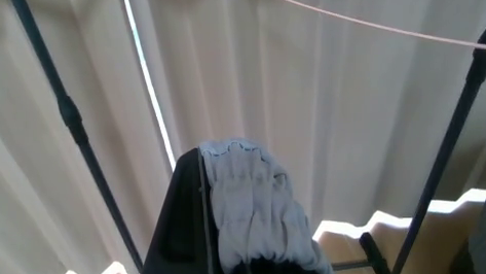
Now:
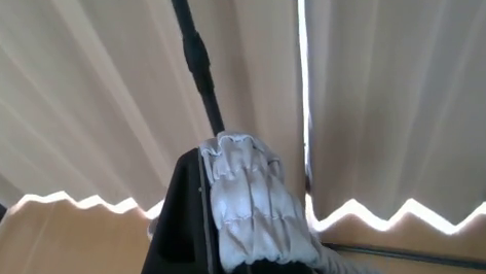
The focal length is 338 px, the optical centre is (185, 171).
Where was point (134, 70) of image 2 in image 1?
[18, 142]
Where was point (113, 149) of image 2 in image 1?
[3, 228]
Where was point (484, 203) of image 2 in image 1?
[321, 214]
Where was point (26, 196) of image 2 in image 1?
out of view
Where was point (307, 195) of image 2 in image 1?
hidden
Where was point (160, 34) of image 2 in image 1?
[39, 109]
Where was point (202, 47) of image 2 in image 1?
[73, 106]
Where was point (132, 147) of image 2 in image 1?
[23, 224]
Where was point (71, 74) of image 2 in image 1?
out of view
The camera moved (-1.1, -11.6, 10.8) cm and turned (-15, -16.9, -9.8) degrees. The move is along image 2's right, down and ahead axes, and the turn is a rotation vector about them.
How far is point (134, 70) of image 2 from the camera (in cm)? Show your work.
Same point in image 1: (18, 142)
Lens distortion: small
Corrected for the turn = (18, 142) rotated by (15, 16.9, 9.8) degrees = (137, 36)
Parallax in y = 36 - 70 = -34 px
Pixels from centre = 36 - 171 = -135 px
Depth = (focal length * move down - pixels from centre * move ahead) / parallax = (338 * (-11.6) - (-135) * 10.8) / (-34) = (-3920.8 - (-1458)) / (-34) = -2462.8 / (-34) = 72.4 cm
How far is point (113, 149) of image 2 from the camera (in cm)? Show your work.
Same point in image 1: (3, 228)
Lens distortion: small
Corrected for the turn = (3, 228) rotated by (15, 16.9, 9.8) degrees = (118, 117)
Parallax in y = 117 - 149 = -32 px
Pixels from centre = 117 - 171 = -54 px
Depth = (focal length * move down - pixels from centre * move ahead) / parallax = (338 * (-11.6) - (-54) * 10.8) / (-32) = (-3920.8 - (-583.2)) / (-32) = -3337.6 / (-32) = 104.3 cm
